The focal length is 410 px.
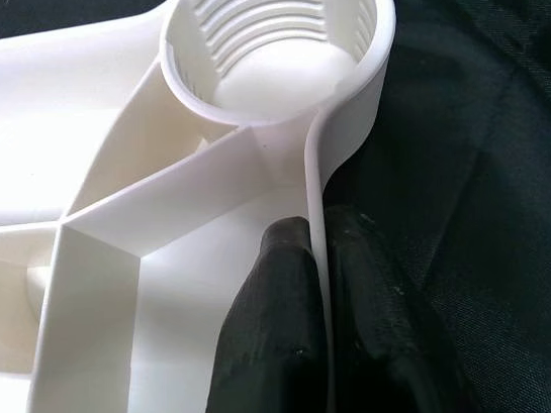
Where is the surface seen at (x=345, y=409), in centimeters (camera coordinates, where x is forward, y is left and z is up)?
(6.3, -1.1, -3.1)

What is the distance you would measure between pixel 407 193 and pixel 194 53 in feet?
0.25

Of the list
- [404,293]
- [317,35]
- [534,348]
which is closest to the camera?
[404,293]

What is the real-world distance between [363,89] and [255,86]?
58 millimetres

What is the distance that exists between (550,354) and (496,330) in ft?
0.04

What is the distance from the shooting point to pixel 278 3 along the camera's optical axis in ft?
0.41

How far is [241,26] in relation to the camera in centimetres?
13.1

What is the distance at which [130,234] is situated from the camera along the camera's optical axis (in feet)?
0.38

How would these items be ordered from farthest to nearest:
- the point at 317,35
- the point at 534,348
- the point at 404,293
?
1. the point at 317,35
2. the point at 534,348
3. the point at 404,293

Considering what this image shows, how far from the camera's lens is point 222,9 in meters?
0.12

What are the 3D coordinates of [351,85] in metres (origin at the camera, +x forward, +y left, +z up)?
(0.086, -0.016, 0.026)

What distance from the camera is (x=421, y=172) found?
11.9 centimetres

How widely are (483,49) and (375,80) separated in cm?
6.2

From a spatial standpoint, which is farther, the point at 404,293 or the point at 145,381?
the point at 145,381

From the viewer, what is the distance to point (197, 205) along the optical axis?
11.6 cm

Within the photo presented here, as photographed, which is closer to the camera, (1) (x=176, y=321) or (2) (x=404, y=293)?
(2) (x=404, y=293)

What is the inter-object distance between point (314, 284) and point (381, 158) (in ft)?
0.22

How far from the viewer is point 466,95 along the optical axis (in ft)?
0.41

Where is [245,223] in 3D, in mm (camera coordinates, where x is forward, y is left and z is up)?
(122, 9, -5)

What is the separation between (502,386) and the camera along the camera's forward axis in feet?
0.32

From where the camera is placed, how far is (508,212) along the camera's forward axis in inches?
4.33

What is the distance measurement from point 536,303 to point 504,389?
22 millimetres

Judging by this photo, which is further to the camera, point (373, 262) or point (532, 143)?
point (532, 143)
